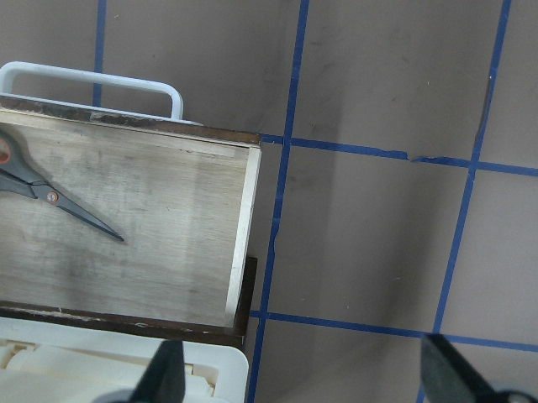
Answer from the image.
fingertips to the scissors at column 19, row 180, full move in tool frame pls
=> left: 26.3 cm, up: 5.9 cm, forward: 23.3 cm
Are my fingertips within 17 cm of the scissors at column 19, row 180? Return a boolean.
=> false
